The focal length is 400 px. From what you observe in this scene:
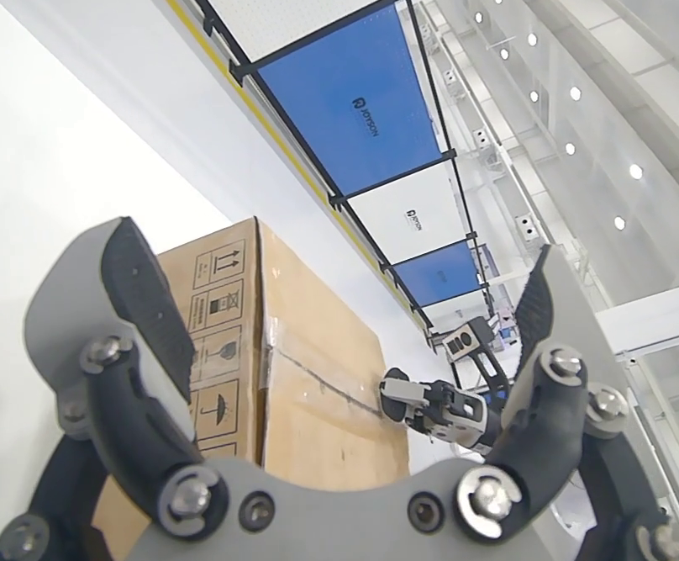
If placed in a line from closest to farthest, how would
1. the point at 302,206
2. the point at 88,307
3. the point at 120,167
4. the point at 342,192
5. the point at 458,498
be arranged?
1. the point at 458,498
2. the point at 88,307
3. the point at 120,167
4. the point at 302,206
5. the point at 342,192

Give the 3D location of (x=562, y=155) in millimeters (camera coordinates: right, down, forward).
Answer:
(3947, -2200, 6828)

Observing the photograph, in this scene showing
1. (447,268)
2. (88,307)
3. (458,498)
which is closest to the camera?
(458,498)

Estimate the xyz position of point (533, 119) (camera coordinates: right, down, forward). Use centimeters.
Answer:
(349.8, -289.6, 690.0)

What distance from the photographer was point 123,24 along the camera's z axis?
1.47 meters

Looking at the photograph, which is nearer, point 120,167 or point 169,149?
point 120,167

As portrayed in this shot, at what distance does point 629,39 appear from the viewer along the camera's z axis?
492.9cm

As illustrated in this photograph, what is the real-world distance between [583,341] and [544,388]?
21mm

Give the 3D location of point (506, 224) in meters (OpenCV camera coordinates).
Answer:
(2.689, -0.893, 6.405)

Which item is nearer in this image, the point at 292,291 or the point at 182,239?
the point at 292,291

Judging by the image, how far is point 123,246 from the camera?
0.10m

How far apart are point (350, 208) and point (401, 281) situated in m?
1.49

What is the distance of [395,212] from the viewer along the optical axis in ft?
11.79

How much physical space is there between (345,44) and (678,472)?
292.25 inches

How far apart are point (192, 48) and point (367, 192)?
178.8 cm

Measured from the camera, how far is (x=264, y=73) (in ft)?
7.65

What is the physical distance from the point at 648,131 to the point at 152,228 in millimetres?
6709

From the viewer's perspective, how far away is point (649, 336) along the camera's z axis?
4.59 m

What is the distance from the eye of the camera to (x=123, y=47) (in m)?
1.44

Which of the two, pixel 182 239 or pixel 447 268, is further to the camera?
pixel 447 268

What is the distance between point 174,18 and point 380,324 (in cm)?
293.6

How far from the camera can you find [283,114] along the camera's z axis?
2596mm

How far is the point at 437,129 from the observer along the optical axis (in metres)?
2.83
